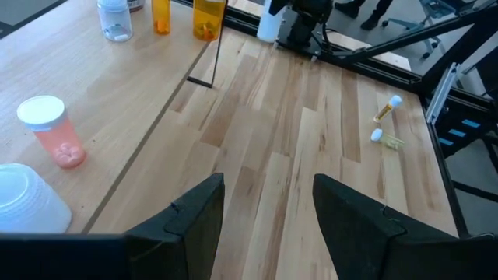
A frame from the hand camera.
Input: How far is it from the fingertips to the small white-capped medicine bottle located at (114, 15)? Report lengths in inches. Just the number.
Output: 12.0
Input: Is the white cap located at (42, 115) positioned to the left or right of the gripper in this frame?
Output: left
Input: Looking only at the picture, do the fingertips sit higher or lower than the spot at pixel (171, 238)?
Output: higher
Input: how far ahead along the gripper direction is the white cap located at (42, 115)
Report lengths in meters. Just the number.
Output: 0.065
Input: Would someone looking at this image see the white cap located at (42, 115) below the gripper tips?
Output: no
